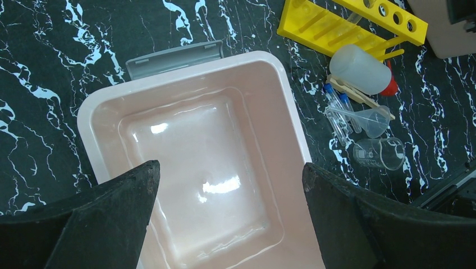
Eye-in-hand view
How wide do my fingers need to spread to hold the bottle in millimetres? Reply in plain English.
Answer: 55 mm
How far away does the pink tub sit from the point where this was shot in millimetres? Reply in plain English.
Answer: The camera is 210 mm from the pink tub.
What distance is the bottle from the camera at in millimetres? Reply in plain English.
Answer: Estimated at 411 mm.
